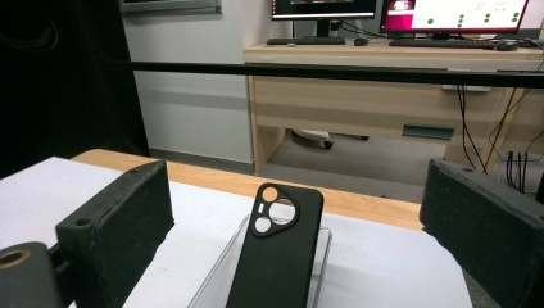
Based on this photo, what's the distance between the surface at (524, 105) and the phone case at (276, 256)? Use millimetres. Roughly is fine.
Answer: 1375 mm
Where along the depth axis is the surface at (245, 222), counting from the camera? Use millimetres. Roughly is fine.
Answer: 318 mm
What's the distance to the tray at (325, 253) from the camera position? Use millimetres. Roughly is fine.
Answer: 279 mm
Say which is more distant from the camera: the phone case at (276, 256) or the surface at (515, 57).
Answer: The surface at (515, 57)
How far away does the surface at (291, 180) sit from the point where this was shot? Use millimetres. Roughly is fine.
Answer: 1694 mm
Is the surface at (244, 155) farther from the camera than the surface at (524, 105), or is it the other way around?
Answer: The surface at (244, 155)
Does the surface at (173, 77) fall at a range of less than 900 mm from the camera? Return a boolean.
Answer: False
